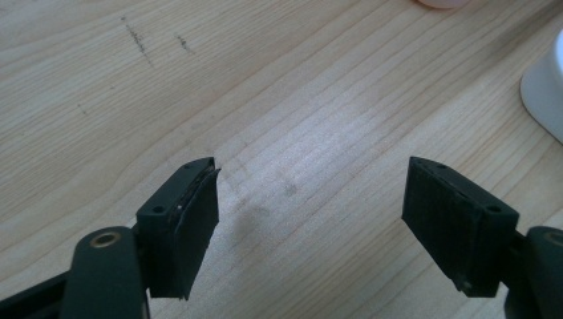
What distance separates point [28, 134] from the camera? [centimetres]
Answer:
14.5
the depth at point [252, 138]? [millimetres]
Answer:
141
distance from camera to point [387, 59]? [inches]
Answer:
6.0
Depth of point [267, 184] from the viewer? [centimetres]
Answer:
13.4
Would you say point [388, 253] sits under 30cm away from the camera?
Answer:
yes
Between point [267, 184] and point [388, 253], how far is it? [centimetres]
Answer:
6.1
